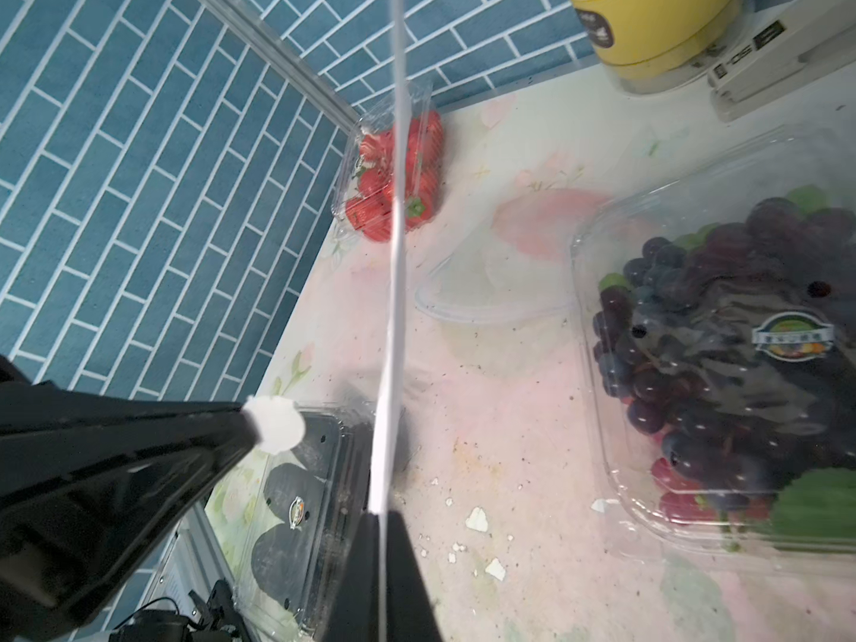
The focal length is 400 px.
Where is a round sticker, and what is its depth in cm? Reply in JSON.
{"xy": [793, 334], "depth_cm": 18.2}
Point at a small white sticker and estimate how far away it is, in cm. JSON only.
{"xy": [477, 521], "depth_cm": 34.0}
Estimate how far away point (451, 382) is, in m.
0.416
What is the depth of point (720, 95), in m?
0.312
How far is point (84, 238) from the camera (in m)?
0.595
